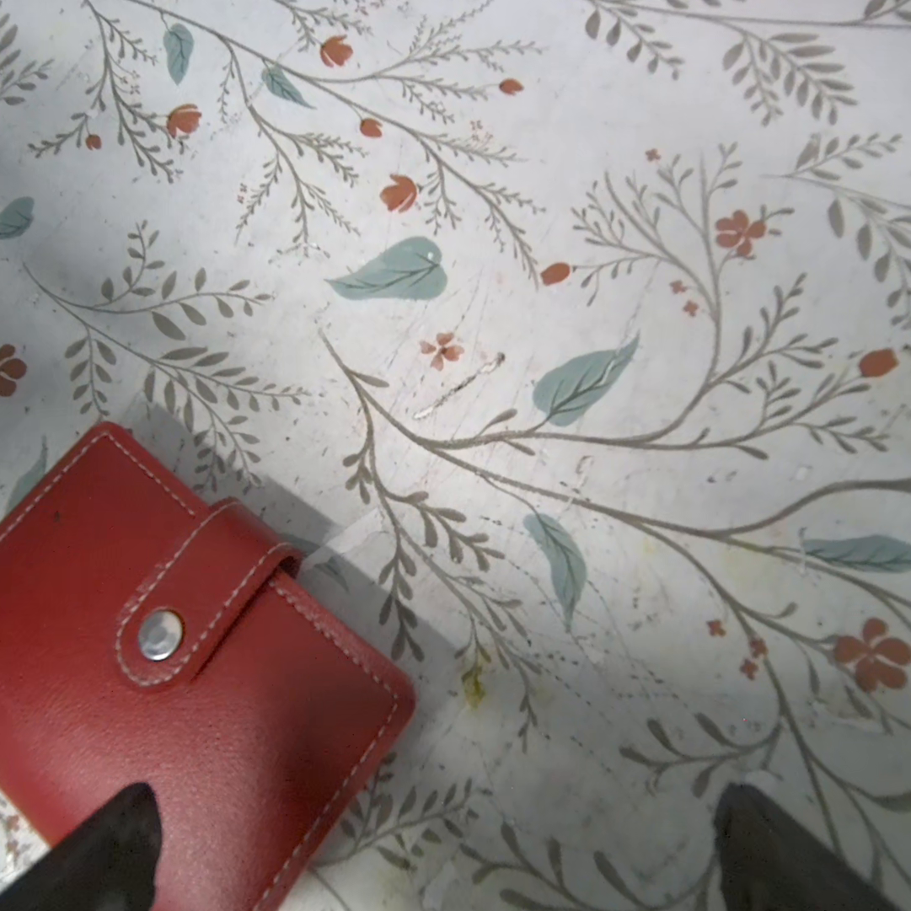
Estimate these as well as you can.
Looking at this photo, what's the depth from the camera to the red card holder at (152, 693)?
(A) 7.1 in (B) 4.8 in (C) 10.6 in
(B) 4.8 in
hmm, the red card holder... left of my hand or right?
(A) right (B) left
(B) left
